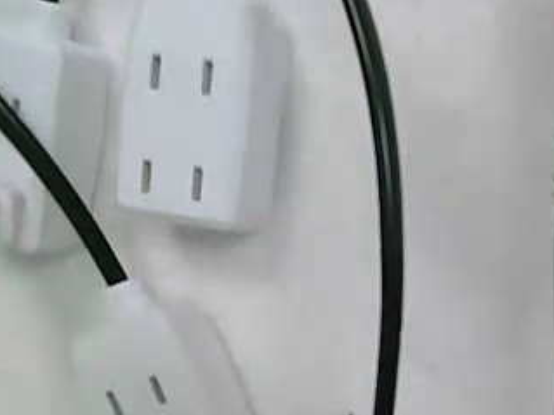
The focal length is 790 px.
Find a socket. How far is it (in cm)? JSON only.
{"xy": [197, 106], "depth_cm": 14.8}
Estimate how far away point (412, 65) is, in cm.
14.5
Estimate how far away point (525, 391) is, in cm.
15.8
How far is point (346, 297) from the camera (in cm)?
15.9
